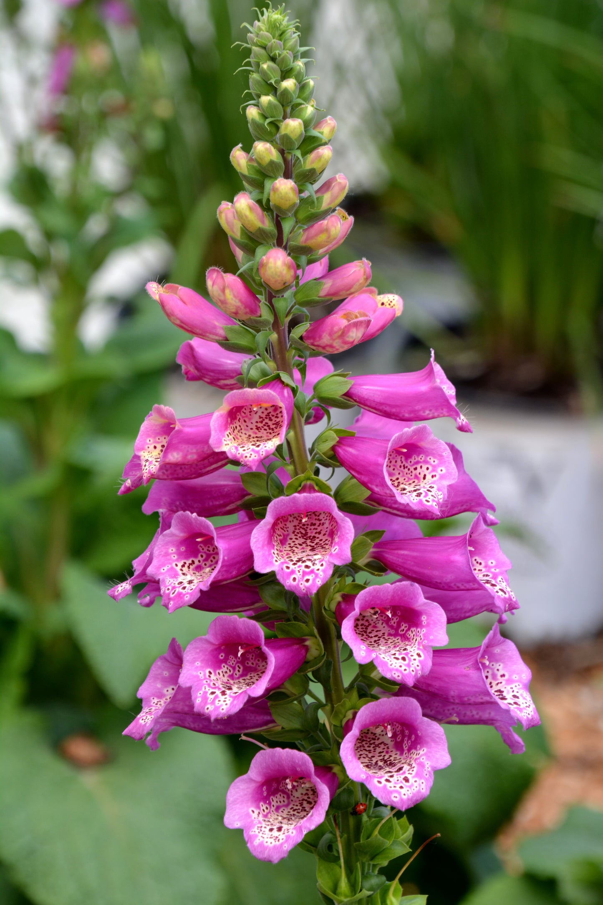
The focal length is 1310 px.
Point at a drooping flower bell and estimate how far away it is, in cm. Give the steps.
Position in the image: (479, 688)
Opposite edges: (401, 687), (531, 699)
Size in pixels = sqrt((531 - 401)^2 + (699 - 687)^2) = 131 px
True size ≈ 4.7 cm
Distance = focal length * true size / size in pixels = 1310 * 4.7 / 131 = 47.0 cm
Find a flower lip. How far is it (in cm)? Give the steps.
Position in the image: (394, 751)
Opposite edges: (367, 704), (421, 800)
Size in pixels = sqrt((421 - 367)^2 + (800 - 704)^2) = 110 px
True size ≈ 3.7 cm
Distance = focal length * true size / size in pixels = 1310 * 3.7 / 110 = 44.1 cm
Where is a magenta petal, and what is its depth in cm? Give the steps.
Position in the image: (409, 395)
Opposite edges: (350, 388), (455, 401)
Size in pixels = sqrt((455 - 350)^2 + (401 - 388)^2) = 106 px
True size ≈ 3.9 cm
Distance = focal length * true size / size in pixels = 1310 * 3.9 / 106 = 48.2 cm
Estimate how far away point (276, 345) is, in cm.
46.9
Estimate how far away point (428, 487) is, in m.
0.45
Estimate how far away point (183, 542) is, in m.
0.46
